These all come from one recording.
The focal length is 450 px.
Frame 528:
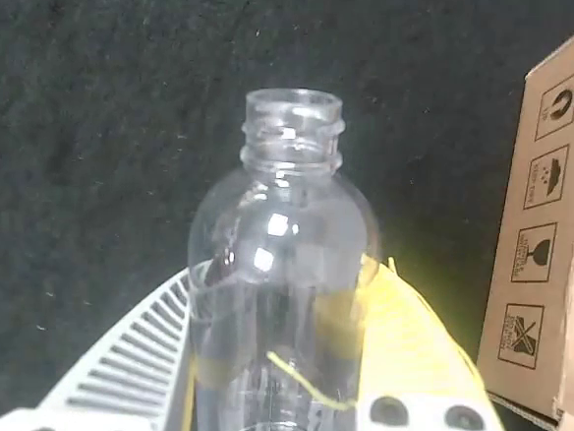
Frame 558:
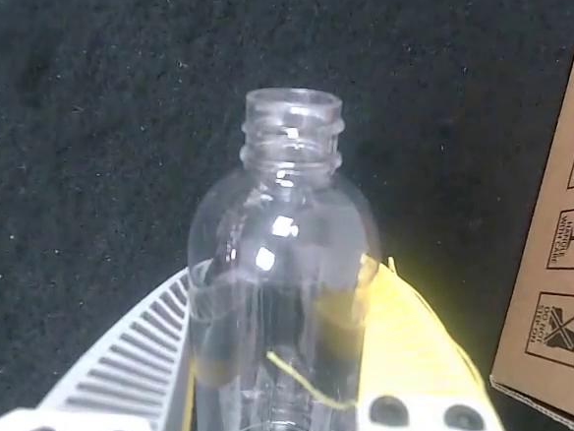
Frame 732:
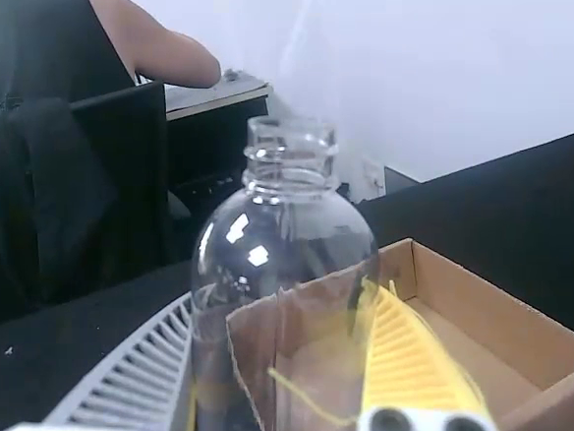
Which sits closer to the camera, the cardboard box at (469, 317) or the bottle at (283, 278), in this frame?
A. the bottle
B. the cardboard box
A
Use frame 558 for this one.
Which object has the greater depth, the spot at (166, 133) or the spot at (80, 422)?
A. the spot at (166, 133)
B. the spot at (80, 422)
A
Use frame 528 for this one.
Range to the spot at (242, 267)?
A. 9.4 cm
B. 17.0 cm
A
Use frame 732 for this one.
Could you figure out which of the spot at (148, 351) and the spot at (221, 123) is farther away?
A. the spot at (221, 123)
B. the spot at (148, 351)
A
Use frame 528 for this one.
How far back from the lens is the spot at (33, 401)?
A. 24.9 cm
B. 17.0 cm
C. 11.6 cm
B
